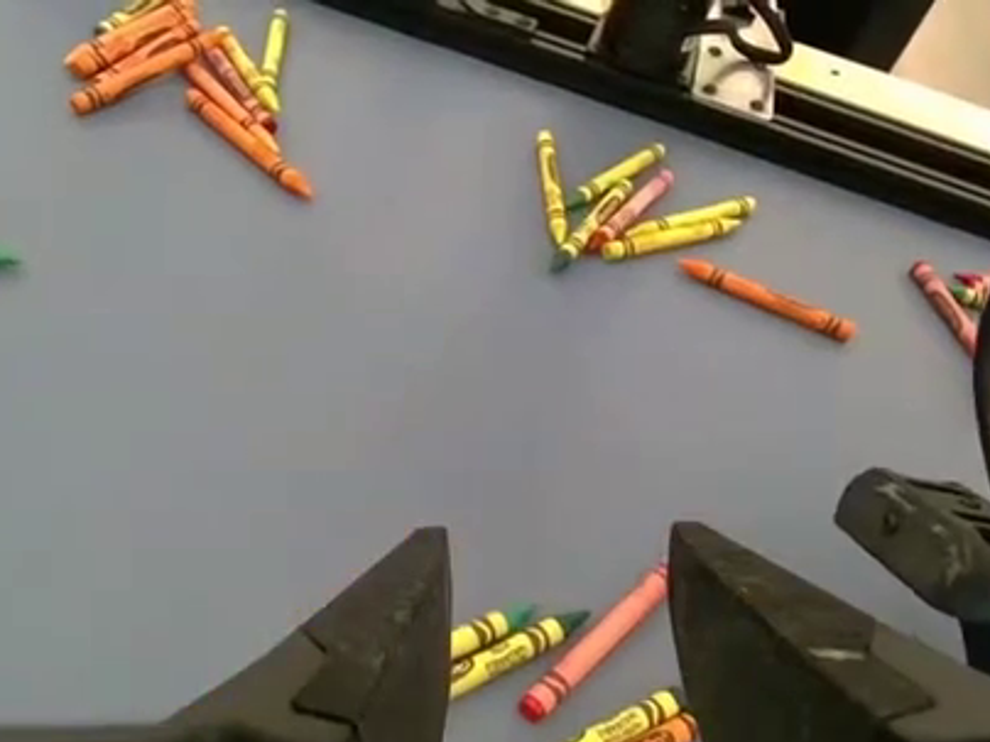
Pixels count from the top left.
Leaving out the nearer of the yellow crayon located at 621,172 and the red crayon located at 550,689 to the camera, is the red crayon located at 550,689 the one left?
no
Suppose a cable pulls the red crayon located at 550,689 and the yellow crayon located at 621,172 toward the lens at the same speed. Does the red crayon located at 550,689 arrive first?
yes
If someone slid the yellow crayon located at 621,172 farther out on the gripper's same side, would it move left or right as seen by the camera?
right
